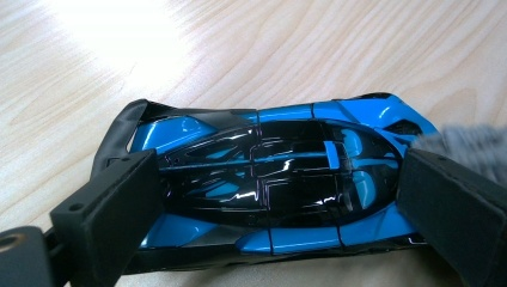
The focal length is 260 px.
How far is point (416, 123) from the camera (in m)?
0.101
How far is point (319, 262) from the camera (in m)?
0.109
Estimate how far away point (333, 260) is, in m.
0.109
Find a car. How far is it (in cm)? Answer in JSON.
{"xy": [279, 175], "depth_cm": 8.5}
